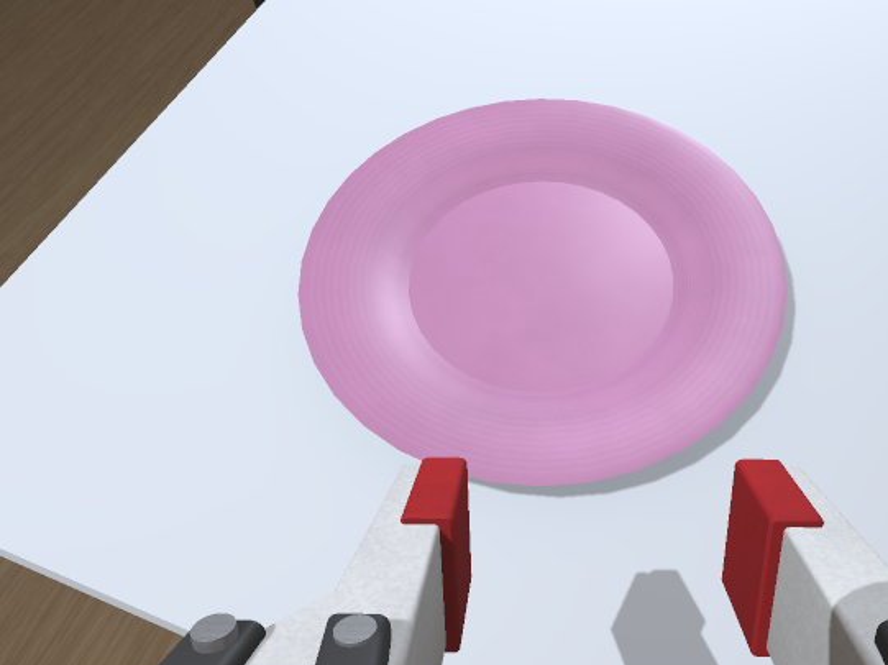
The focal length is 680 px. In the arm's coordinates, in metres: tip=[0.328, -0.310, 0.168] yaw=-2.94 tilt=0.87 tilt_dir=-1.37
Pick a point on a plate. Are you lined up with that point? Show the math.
Plate: at (542, 291)
Where the gripper would land if lowered straight down: (575, 627)
Gap right in the picture ≈ -0.009 m
Gap up in the picture ≈ 0.123 m
Picture right, in the arm's axes = (cos(yaw), sin(yaw)) = (cos(-2.94), sin(-2.94)) = (-0.980, -0.200)
Picture up, in the arm's axes = (-sin(yaw), cos(yaw)) = (0.200, -0.980)
Move = gap right × picture right + gap up × picture up = -0.009 × (-0.980, -0.200) + 0.123 × (0.200, -0.980) = (0.033, -0.119) m
New position = tip + move = (0.328, -0.310) + (0.033, -0.119) = (0.361, -0.429) m
Length of the move = √(0.033² + (-0.119)²) = 0.123 m
Lined up (within 0.02 m)? 0.123 ≥ 0.02, so no
